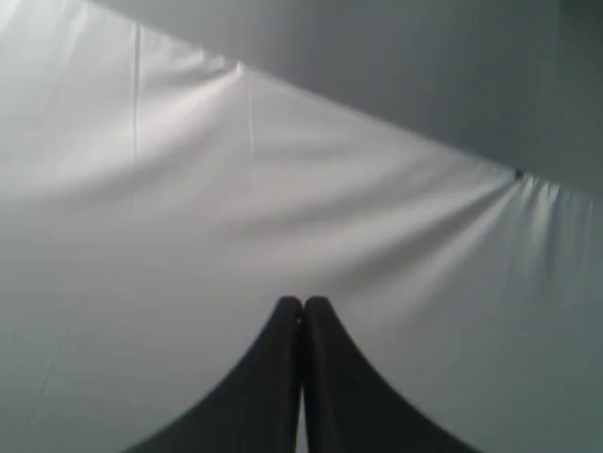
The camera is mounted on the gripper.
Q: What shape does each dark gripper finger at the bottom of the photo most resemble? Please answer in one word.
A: Triangle
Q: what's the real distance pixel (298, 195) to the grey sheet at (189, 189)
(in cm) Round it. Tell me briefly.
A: roughly 16 cm
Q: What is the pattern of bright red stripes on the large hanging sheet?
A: The sheet has no red stripes; it is a plain, pale grey or white.
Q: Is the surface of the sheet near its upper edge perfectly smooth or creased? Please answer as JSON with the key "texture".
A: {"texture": "creased"}
